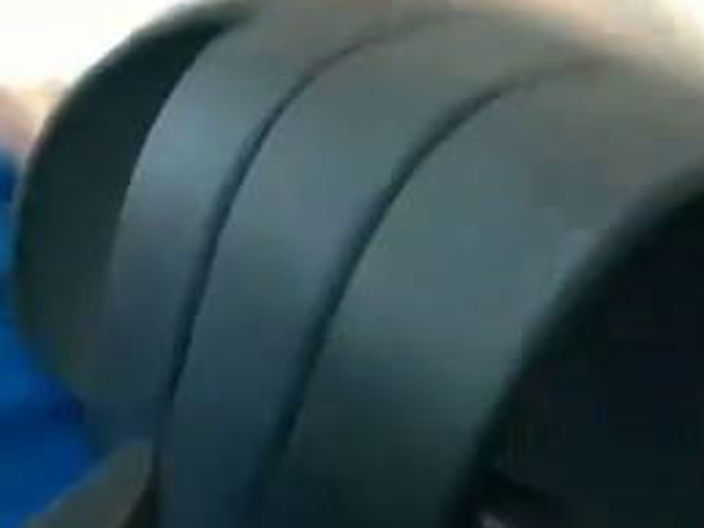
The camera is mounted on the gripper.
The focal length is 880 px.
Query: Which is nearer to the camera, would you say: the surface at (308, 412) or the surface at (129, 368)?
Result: The surface at (308, 412).
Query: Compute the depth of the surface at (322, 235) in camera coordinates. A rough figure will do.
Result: Depth: 0.10 m.
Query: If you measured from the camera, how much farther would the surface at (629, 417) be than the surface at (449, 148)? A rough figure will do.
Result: By about 0.05 m.
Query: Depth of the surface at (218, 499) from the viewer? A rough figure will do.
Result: Somewhere near 0.11 m.
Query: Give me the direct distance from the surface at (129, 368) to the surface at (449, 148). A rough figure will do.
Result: Estimated: 0.06 m.
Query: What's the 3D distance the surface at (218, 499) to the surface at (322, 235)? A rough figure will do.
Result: Approximately 0.04 m.
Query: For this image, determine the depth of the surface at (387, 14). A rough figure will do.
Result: Estimated at 0.12 m.
